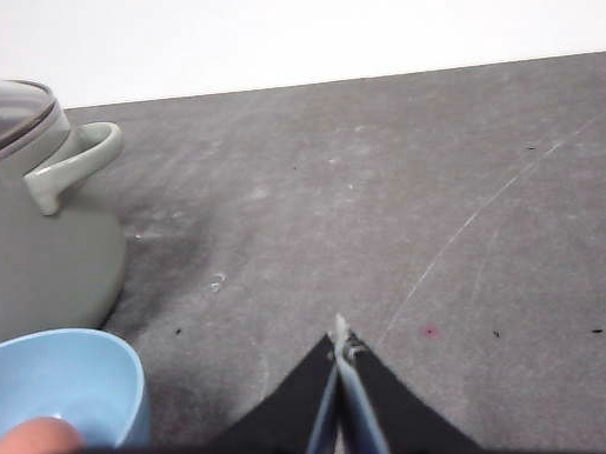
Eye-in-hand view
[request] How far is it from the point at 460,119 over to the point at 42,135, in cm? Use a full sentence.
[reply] A straight line from the point at 460,119 to the point at 42,135 would be 42.0 centimetres long.
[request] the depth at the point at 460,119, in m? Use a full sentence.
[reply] The range from the camera to the point at 460,119 is 0.574 metres.
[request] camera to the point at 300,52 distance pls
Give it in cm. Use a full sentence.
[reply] Relative to the camera, the point at 300,52 sits at a depth of 76.0 centimetres.
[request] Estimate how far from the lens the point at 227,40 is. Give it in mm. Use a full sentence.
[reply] The point at 227,40 lies at roughly 769 millimetres from the camera.
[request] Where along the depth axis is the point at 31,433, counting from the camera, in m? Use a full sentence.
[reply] Measured from the camera, the point at 31,433 is 0.240 metres away.
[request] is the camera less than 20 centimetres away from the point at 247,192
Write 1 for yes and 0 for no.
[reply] 0
